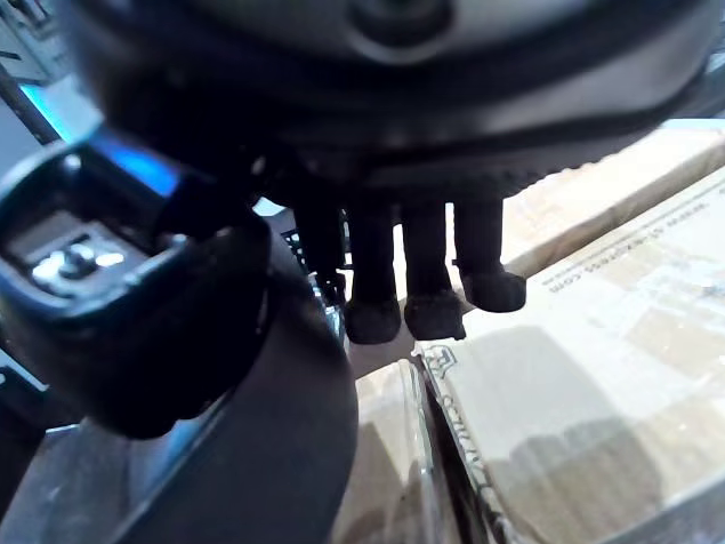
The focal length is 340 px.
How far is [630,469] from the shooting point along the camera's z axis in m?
0.122

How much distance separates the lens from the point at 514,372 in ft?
0.589

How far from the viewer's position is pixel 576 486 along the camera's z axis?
127 millimetres

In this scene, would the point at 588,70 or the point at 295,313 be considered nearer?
the point at 588,70

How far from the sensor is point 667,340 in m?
0.153

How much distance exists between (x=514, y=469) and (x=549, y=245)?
0.154 m

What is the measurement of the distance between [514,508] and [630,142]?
0.137 metres

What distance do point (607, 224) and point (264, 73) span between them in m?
0.265

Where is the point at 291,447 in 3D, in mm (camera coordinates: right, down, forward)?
(-14, 36, 70)

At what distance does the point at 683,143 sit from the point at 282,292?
330 mm

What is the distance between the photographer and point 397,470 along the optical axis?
169 millimetres

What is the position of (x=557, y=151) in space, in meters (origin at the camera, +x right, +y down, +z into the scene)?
(0.034, -0.021, 0.060)

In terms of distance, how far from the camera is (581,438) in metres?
0.139

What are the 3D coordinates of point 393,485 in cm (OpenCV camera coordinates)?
(1.5, 10.2, 16.4)

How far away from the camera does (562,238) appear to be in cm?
23.8

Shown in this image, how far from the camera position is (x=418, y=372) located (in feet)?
0.716

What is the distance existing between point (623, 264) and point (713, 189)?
87 mm

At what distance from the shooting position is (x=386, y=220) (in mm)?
98

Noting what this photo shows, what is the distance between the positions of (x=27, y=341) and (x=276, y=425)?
4.1cm

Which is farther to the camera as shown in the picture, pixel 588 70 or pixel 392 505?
pixel 392 505

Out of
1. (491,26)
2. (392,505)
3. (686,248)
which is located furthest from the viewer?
(686,248)

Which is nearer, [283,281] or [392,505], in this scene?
[283,281]

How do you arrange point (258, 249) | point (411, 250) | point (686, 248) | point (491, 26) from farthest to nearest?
point (686, 248), point (411, 250), point (258, 249), point (491, 26)
